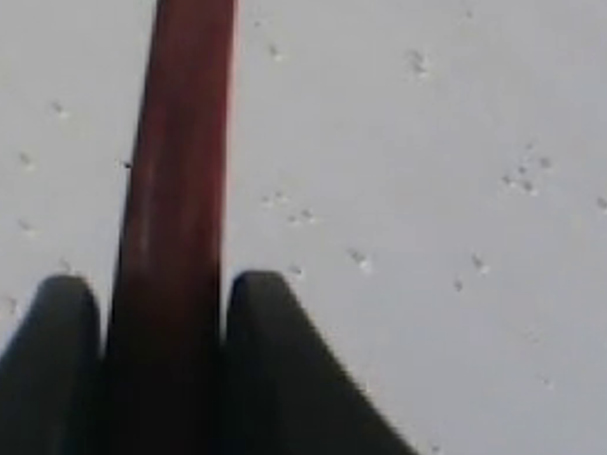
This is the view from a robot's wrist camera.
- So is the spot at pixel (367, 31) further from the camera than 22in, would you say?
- No.
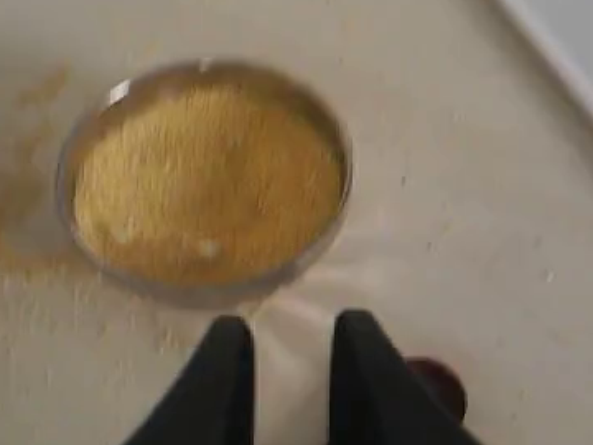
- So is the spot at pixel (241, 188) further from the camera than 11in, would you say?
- Yes.
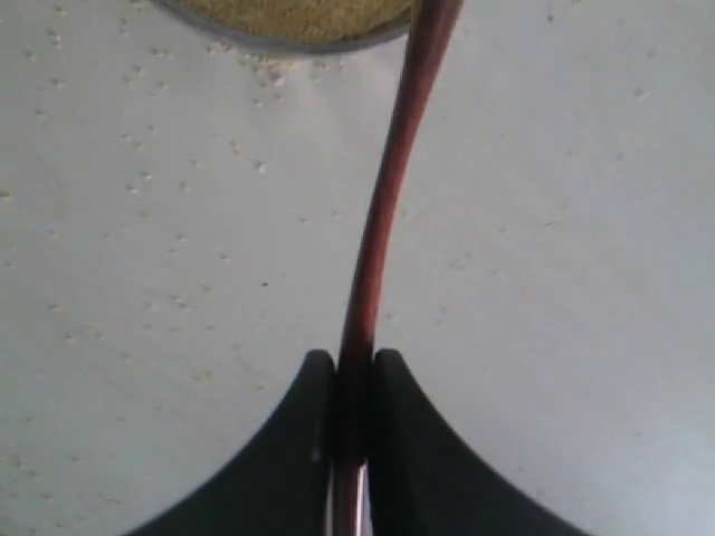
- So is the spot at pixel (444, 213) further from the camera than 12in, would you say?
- No.
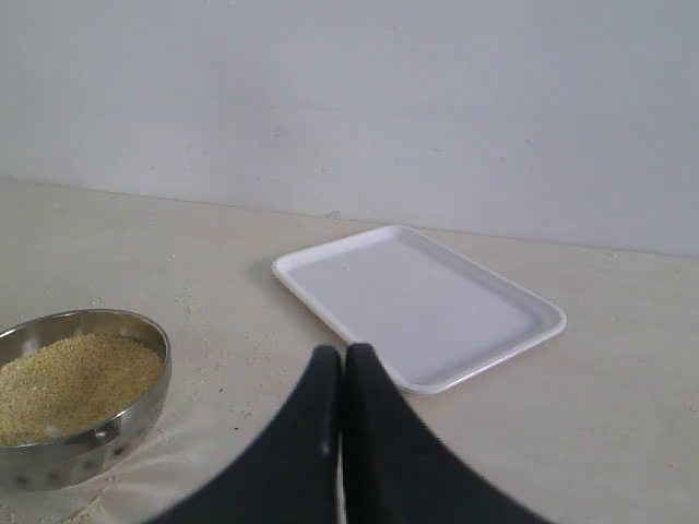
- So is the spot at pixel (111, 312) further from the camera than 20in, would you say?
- No.
